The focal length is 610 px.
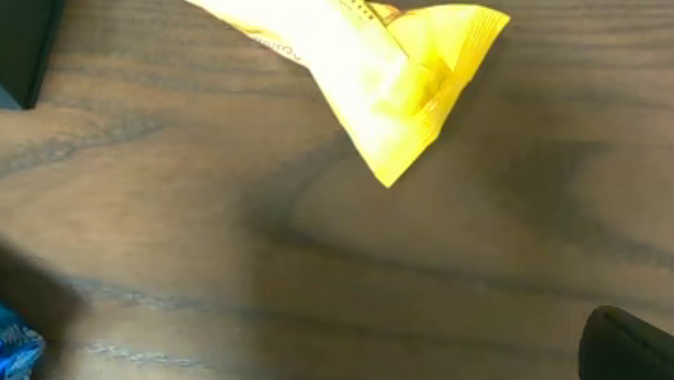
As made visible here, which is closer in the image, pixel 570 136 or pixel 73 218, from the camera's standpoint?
pixel 73 218

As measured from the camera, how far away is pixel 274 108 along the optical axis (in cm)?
22.1

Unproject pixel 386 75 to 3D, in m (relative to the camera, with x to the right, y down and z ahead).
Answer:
(0.015, -0.035, 0.186)

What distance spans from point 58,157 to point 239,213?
0.069 metres

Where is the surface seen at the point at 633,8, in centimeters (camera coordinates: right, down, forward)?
(11.7, -7.2, 24.5)

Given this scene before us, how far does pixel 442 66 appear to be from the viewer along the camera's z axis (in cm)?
18.8

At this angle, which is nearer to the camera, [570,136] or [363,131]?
[363,131]

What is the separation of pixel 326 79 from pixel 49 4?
11.9 cm

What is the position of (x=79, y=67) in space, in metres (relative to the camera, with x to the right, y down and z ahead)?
(-0.099, -0.047, 0.220)

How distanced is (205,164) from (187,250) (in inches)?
1.23

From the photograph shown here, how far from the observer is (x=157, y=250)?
0.202 m

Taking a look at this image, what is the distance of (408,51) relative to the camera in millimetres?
187

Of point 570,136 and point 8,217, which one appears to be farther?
point 570,136

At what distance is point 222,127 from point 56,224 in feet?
0.219

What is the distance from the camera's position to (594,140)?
0.226 metres

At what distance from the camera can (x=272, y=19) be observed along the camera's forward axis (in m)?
0.208

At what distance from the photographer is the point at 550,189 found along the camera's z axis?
22.0 cm

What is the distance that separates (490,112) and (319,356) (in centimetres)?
10.6

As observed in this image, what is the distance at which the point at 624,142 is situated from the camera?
0.744 feet

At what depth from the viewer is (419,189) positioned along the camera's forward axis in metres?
0.216

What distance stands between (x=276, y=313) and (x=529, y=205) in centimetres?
9.4
